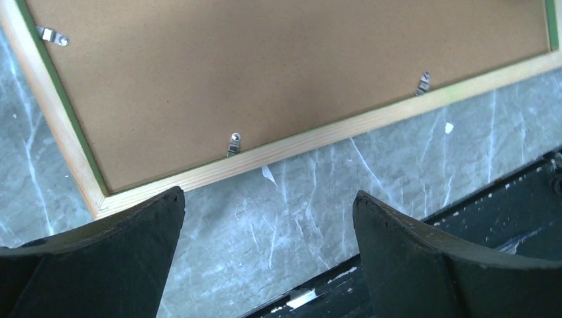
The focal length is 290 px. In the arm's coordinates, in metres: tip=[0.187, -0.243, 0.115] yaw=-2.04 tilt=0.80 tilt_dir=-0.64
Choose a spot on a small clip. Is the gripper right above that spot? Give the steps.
Small clip: pixel (422, 89)
Spot straight below the gripper: (253, 168)
Offset right in the image: about 0.154 m
Offset up in the image: about 0.072 m
Image right, in the arm's axes = (cos(yaw), sin(yaw)) = (cos(-2.04), sin(-2.04)) = (-0.452, -0.892)
Image up, in the arm's axes = (-sin(yaw), cos(yaw)) = (0.892, -0.452)
Move = offset right * image right + offset up * image up = 0.154 * (-0.452, -0.892) + 0.072 * (0.892, -0.452) = (-0.005, -0.170) m
Goal = tip + move = (0.187, -0.243) + (-0.005, -0.170) = (0.182, -0.413) m
Length of the move = sqrt((-0.005)^2 + (-0.170)^2) = 0.170 m
Lined up (within 0.02 m)? 0.170 >= 0.02, so no
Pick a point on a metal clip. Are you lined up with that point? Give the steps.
Metal clip: pixel (50, 36)
Spot straight below the gripper: (253, 168)
Offset right in the image: about -0.153 m
Offset up in the image: about 0.103 m
Image right, in the arm's axes = (cos(yaw), sin(yaw)) = (cos(-2.04), sin(-2.04)) = (-0.452, -0.892)
Image up, in the arm's axes = (-sin(yaw), cos(yaw)) = (0.892, -0.452)
Move = offset right * image right + offset up * image up = -0.153 * (-0.452, -0.892) + 0.103 * (0.892, -0.452) = (0.161, 0.090) m
Goal = tip + move = (0.187, -0.243) + (0.161, 0.090) = (0.348, -0.153) m
Length of the move = sqrt(0.161^2 + 0.090^2) = 0.184 m
Lined up (within 0.02 m)? 0.184 >= 0.02, so no
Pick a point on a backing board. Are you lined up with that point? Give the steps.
Backing board: pixel (197, 71)
Spot straight below the gripper: (253, 168)
Offset right in the image: about -0.046 m
Offset up in the image: about 0.081 m
Image right, in the arm's axes = (cos(yaw), sin(yaw)) = (cos(-2.04), sin(-2.04)) = (-0.452, -0.892)
Image up, in the arm's axes = (-sin(yaw), cos(yaw)) = (0.892, -0.452)
Move = offset right * image right + offset up * image up = -0.046 * (-0.452, -0.892) + 0.081 * (0.892, -0.452) = (0.093, 0.004) m
Goal = tip + move = (0.187, -0.243) + (0.093, 0.004) = (0.280, -0.239) m
Length of the move = sqrt(0.093^2 + 0.004^2) = 0.093 m
Lined up (within 0.02 m)? 0.093 >= 0.02, so no
